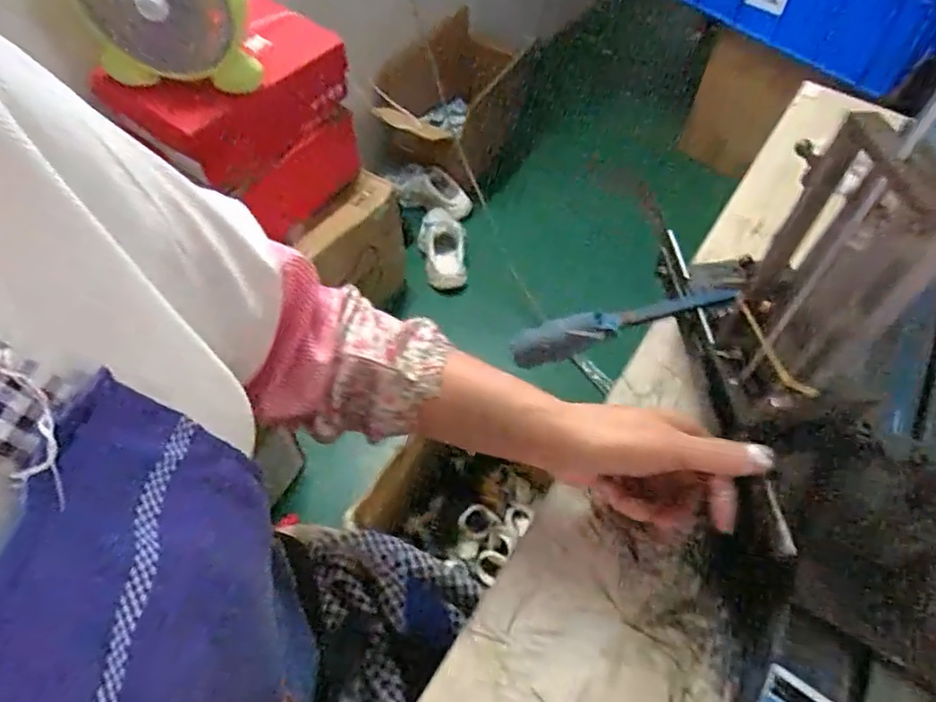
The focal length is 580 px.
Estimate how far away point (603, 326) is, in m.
0.400
